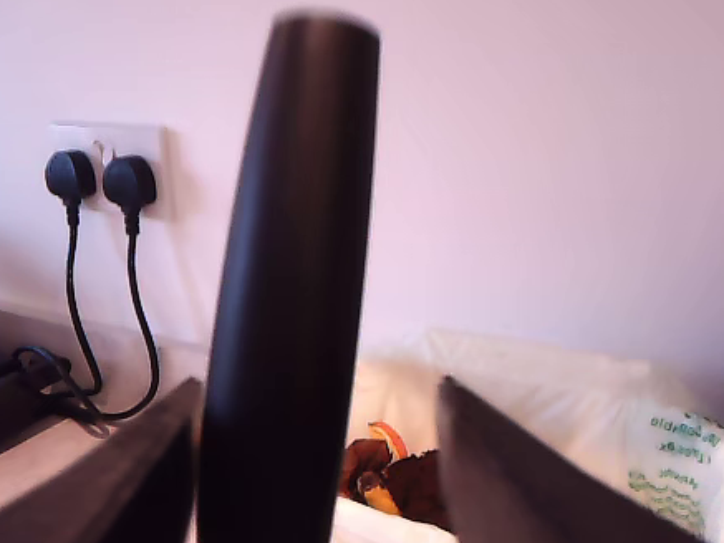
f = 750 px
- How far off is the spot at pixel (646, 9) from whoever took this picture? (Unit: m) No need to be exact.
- About 0.44 m from the camera.
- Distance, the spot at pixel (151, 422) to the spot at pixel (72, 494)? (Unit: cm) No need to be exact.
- Around 2 cm.
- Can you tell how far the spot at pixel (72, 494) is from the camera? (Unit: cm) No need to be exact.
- I'd say 9 cm.
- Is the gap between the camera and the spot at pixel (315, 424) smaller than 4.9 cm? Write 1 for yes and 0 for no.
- 0
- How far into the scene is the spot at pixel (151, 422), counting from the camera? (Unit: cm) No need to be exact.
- Roughly 11 cm.
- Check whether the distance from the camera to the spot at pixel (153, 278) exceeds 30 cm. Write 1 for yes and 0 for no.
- 1
